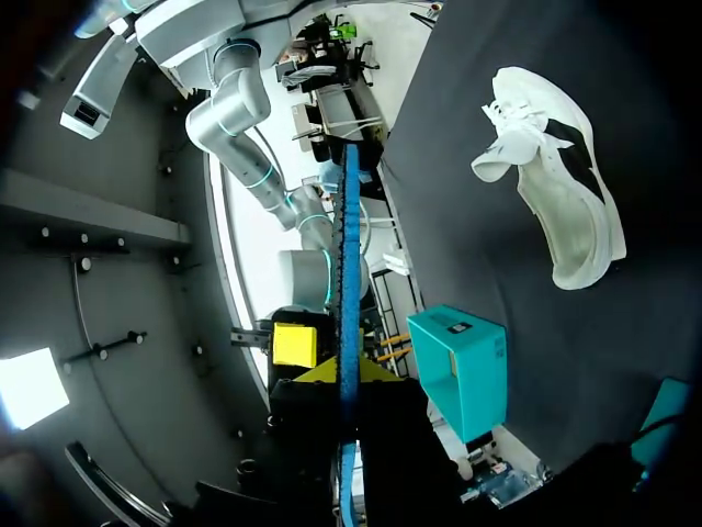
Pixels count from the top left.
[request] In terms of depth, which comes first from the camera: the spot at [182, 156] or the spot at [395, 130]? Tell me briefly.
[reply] Should be the spot at [395, 130].
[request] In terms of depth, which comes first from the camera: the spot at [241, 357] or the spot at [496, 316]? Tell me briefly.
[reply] Should be the spot at [496, 316].
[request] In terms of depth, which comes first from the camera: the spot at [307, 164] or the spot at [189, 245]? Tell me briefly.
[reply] Should be the spot at [189, 245].
